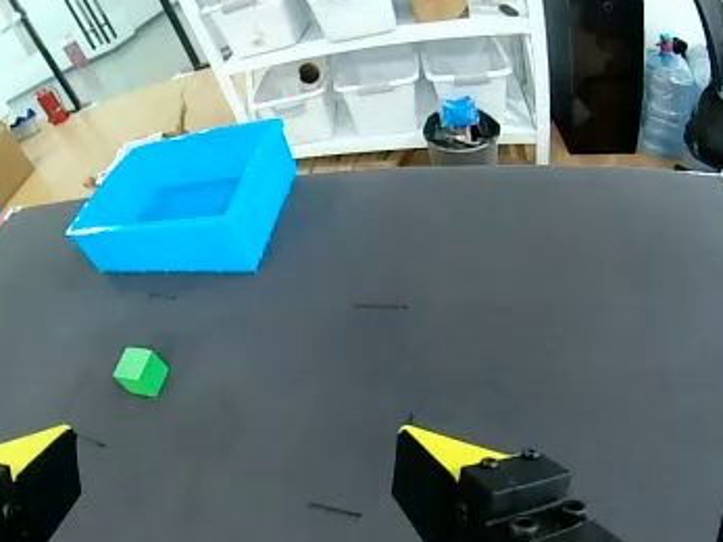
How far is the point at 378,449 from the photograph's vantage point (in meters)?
0.271

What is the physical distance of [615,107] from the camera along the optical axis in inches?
53.89

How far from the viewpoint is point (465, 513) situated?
0.083 m

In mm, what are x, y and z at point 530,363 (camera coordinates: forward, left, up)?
(290, -121, -62)

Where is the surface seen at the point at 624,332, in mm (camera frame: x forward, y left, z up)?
(285, -200, -43)

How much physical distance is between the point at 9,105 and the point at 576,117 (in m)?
5.125

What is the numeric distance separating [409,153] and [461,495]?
1661 mm

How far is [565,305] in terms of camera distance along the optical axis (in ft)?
1.029

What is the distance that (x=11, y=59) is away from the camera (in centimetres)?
302.5

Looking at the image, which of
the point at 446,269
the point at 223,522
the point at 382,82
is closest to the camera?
the point at 223,522

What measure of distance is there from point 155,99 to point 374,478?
11.061 ft

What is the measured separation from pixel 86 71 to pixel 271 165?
4162mm

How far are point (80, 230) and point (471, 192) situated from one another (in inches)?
16.71

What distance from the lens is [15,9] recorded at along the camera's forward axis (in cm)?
263.1

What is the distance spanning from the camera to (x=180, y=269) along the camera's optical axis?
0.424m

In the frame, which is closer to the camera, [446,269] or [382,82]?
[446,269]

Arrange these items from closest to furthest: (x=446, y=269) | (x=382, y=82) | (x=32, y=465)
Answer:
(x=32, y=465), (x=446, y=269), (x=382, y=82)

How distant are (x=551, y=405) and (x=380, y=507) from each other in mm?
128

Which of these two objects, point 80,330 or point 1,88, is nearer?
point 80,330

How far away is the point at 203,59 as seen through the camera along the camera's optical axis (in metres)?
3.249

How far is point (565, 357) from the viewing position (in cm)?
28.5

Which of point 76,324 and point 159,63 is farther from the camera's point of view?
point 159,63

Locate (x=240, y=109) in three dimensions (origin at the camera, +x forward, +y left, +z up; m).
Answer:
(1.584, 0.444, 0.632)
